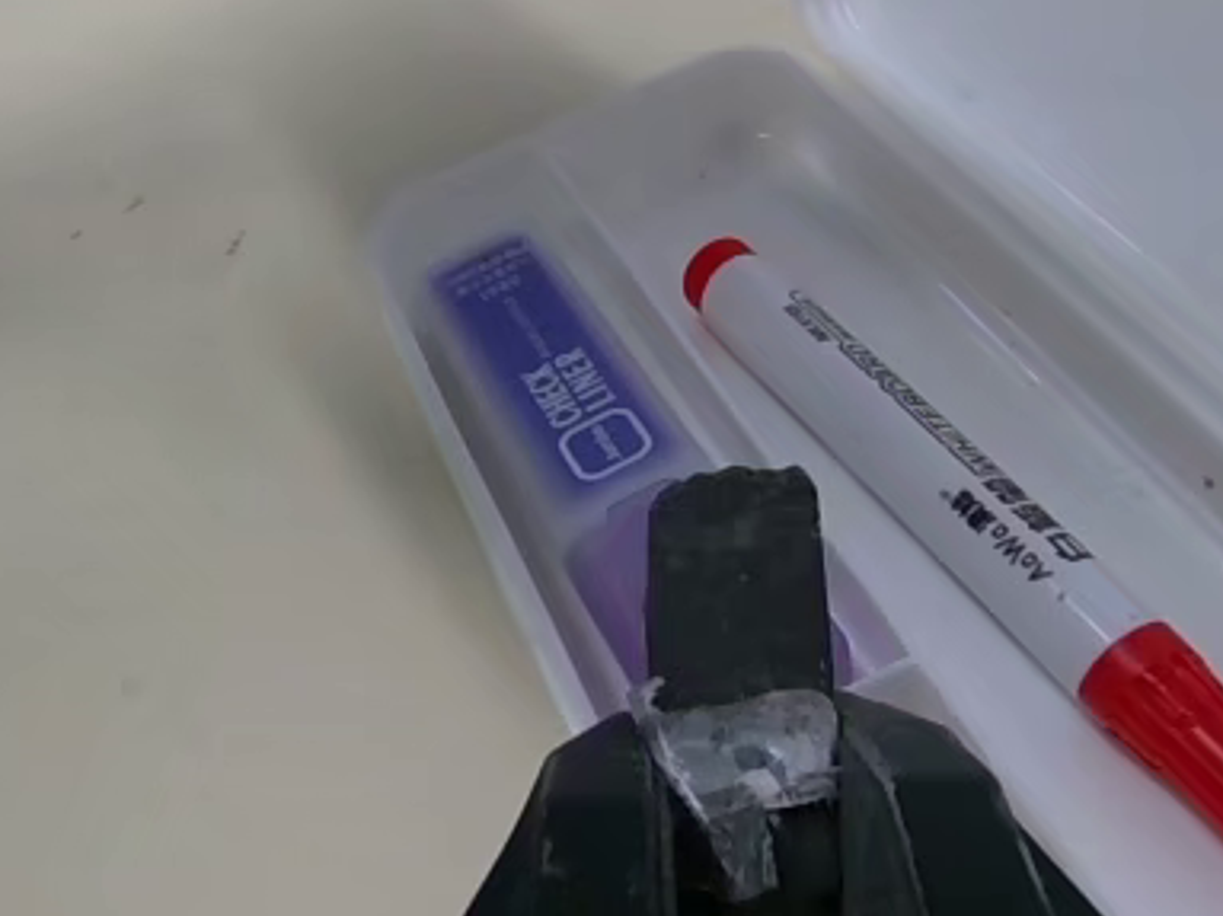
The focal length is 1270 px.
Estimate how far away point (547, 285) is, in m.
0.202
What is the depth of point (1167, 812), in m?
0.149
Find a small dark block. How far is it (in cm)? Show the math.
Position in the image: (736, 614)
Opposite edges: (647, 592), (825, 576)
Size in pixels = sqrt((825 - 647)^2 + (592 - 576)^2) = 179 px
Actual size: about 1.4 cm
Depth = focal length * actual size / size in pixels = 1270 * 1.4 / 179 = 9.9 cm
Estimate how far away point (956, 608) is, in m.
0.170
